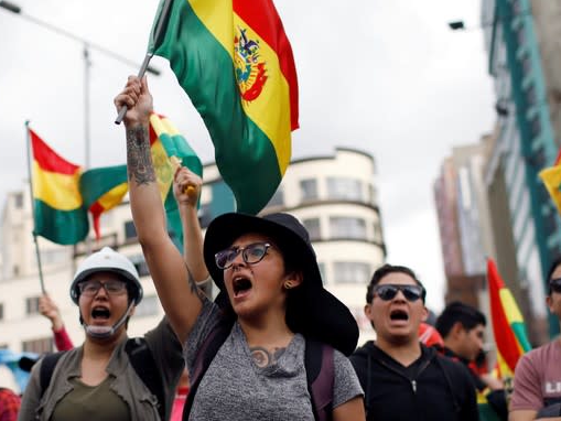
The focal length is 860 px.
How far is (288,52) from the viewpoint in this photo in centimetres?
435

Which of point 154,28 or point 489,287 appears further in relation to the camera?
point 489,287

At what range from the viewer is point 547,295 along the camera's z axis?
203 inches

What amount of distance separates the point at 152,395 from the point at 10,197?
2673 inches

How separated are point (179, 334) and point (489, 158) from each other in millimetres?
60963

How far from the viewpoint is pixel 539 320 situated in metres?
48.1

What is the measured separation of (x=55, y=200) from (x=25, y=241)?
193ft

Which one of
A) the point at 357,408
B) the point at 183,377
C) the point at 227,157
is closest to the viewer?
the point at 357,408

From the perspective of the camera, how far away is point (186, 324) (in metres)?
3.16

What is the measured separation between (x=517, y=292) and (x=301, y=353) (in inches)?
2254

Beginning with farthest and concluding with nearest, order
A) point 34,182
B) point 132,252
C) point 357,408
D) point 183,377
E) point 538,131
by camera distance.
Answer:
point 132,252
point 538,131
point 34,182
point 183,377
point 357,408

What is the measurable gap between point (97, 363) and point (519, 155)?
36967 mm

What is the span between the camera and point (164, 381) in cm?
435

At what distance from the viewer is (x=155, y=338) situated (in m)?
4.33

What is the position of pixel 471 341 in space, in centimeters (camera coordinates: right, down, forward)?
(162, 111, 748)

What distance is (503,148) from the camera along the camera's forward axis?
49730 mm

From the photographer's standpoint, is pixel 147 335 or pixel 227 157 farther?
pixel 147 335

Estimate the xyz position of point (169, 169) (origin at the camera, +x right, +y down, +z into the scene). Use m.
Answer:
(-0.75, -0.28, 5.77)

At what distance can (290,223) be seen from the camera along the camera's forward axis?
3.30 metres

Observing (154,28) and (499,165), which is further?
(499,165)

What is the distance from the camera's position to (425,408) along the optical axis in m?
4.64

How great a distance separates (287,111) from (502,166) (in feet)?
175

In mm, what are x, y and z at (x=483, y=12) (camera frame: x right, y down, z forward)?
(10454, -10225, 45171)
